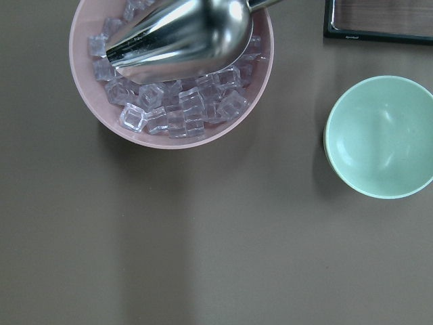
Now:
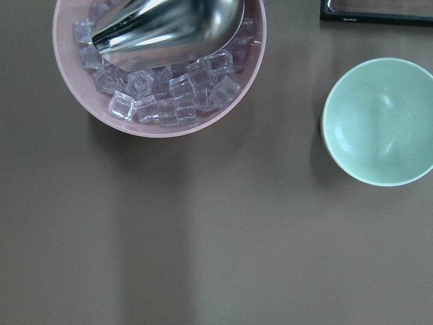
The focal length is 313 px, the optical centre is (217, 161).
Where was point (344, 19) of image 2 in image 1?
[347, 37]
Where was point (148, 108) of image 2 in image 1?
[158, 120]
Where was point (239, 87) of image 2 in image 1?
[246, 101]
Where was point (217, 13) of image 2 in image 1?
[228, 32]
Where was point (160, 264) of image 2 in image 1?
[164, 271]
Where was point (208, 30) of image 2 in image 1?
[219, 47]
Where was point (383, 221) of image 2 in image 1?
[383, 232]
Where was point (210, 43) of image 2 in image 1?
[219, 60]
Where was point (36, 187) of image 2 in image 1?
[45, 194]
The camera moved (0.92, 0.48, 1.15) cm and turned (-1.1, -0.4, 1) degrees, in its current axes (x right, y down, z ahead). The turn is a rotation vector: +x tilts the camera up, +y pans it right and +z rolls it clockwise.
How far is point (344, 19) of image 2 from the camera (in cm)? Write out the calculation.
Same point in image 1: (347, 37)
Lens distortion: small
Corrected for the turn = (347, 37) rotated by (1.1, 0.4, -1) degrees = (348, 27)
Parallax in y = 27 - 19 = 8 px, too small to triangulate
Depth ~ 37.4 cm
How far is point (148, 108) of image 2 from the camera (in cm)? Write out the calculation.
Same point in image 1: (158, 120)
Lens distortion: small
Corrected for the turn = (158, 120) rotated by (1.1, 0.4, -1) degrees = (159, 115)
Parallax in x = 159 - 148 = 11 px
Pixels from centre = 159 - 217 = -58 px
Depth = (focal length * move right - pixels from centre * move ahead) / parallax = (313 * 0.92 - (-58) * 1.15) / 11 = (287.96 - (-66.7)) / 11 = 354.66 / 11 = 32.2 cm
